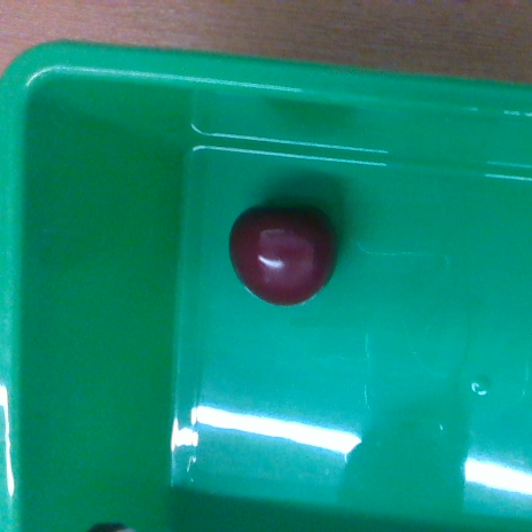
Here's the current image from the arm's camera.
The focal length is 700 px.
Q1. Horizontally in the photo, is the path from the dark red rounded fruit at (281, 247) to the glossy green plastic bin at (503, 377) to the right or to the left?
A1. Right.

Q2. Up or down in the image: which way must the glossy green plastic bin at (503, 377) move to reach the dark red rounded fruit at (281, 247)?
A2. Up.

Q3. Does the dark red rounded fruit at (281, 247) come in wider than 6.9 cm? Yes or no?
A3. No.

